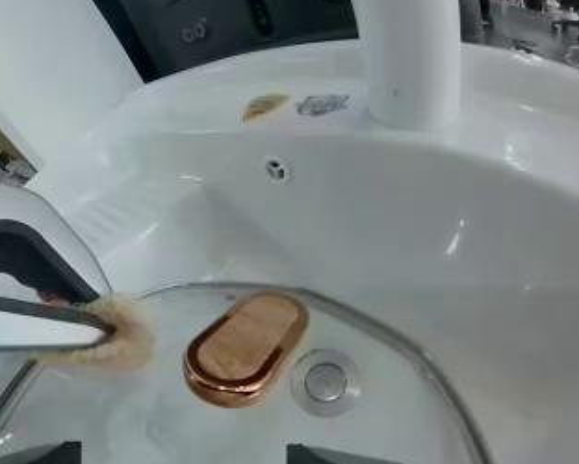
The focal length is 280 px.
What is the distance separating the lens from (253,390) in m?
0.086

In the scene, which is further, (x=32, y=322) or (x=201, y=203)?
(x=201, y=203)

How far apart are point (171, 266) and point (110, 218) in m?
0.100

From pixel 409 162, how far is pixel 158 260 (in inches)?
9.16

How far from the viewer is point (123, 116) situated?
37.9 cm

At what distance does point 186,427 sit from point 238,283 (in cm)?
15.4

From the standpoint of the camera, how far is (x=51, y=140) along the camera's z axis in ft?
1.164

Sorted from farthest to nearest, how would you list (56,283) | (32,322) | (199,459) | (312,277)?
(312,277)
(199,459)
(56,283)
(32,322)

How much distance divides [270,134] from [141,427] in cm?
27.6

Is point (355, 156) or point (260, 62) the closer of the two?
point (355, 156)

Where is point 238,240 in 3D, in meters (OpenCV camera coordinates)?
(-0.055, 0.008, 0.310)

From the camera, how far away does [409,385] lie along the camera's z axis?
0.221 meters

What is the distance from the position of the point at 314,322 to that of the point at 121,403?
0.677 feet

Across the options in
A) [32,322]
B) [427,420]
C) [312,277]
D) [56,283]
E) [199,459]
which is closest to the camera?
[32,322]

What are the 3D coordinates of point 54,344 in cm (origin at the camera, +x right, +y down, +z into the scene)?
(-11.4, 5.2, 9.7)

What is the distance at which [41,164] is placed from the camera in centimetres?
37.4

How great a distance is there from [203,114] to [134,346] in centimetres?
24.5

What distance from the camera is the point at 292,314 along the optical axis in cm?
13.0

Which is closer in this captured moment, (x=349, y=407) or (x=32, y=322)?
(x=32, y=322)

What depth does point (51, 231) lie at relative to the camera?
0.115 m

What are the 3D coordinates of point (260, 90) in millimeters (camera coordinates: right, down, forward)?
(-21, -140, 279)

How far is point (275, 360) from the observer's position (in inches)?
3.96

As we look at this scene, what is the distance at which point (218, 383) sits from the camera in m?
0.083
